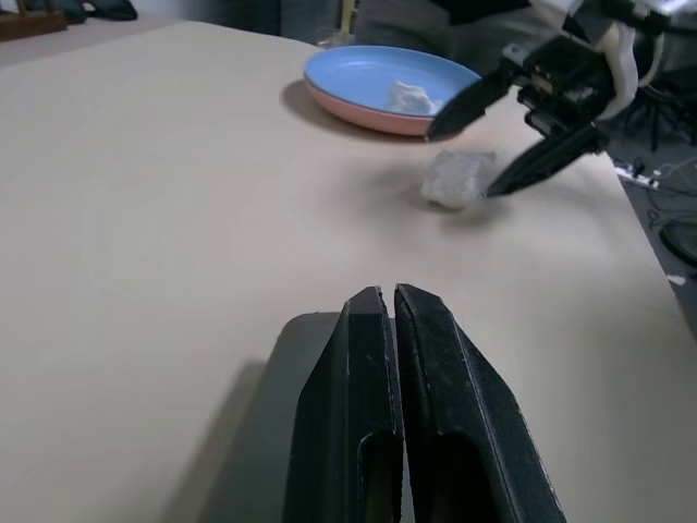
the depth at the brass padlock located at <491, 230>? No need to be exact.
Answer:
No brass padlock in view.
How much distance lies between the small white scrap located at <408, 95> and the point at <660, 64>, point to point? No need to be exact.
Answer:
0.21 metres.
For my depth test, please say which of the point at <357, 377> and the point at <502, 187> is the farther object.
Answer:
The point at <502, 187>.
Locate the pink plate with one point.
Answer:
<359, 113>
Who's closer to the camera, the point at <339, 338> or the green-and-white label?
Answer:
Not in the image.
